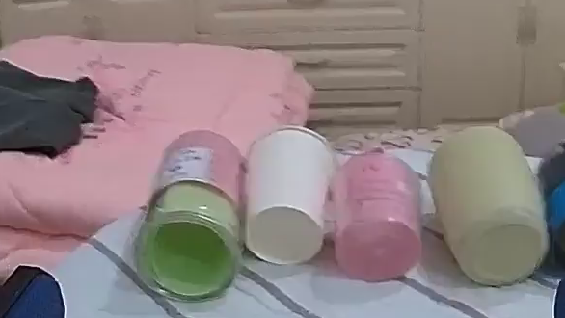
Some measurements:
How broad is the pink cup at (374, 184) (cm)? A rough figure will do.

The real-world width of the pink cup at (374, 184) is close to 5 cm.

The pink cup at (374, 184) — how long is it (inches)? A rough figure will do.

Along its longest axis, the pink cup at (374, 184) measures 3 in.

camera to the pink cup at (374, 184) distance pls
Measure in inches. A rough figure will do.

Measured from the camera, the pink cup at (374, 184) is 15 in away.

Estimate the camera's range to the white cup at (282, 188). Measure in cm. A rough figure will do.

The camera sees the white cup at (282, 188) at a depth of 40 cm.

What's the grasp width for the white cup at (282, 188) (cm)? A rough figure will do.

The white cup at (282, 188) measures 5 cm across.

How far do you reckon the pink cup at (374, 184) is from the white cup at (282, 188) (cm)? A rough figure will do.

Between the pink cup at (374, 184) and the white cup at (282, 188), the distance is 6 cm.

